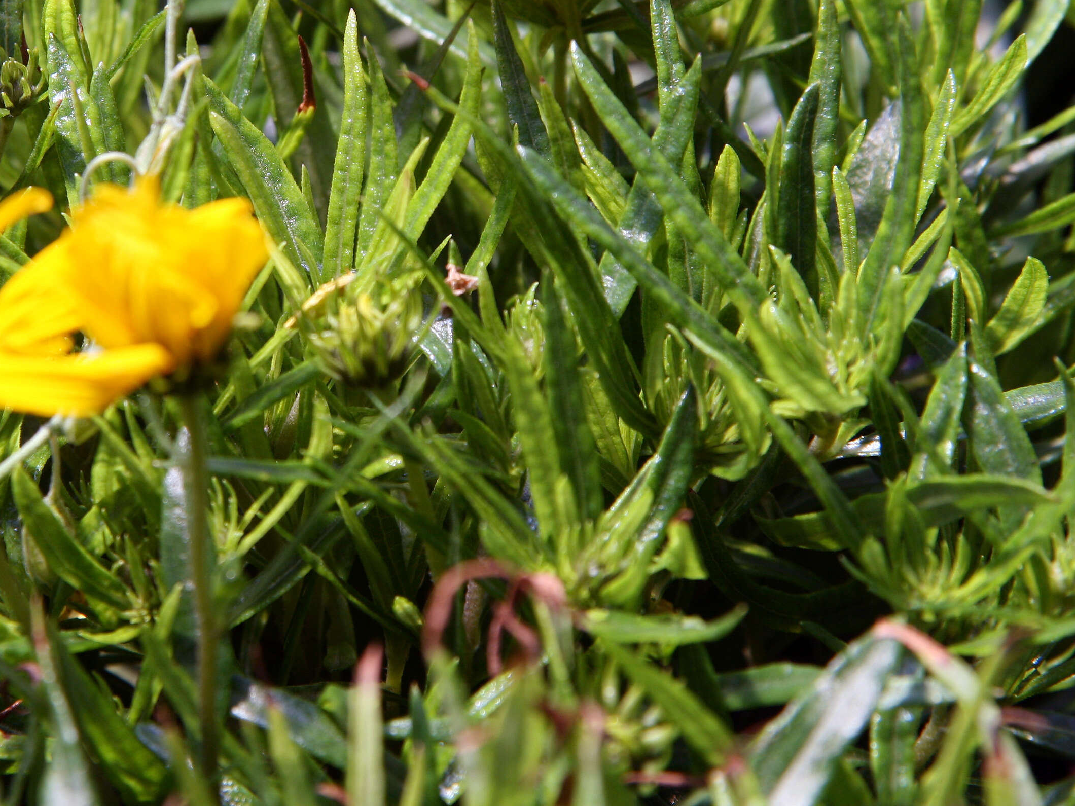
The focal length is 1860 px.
Relative to the camera, the flower stem at <201, 576> sits at a depth of 18.9 cm.
The real-world width of the flower stem at <201, 576> is close to 0.2 cm.
From the viewpoint of this photo, the green flower bud at <362, 329> is 20.5 cm away.
The width across the green flower bud at <362, 329> works out to 1.3 cm.
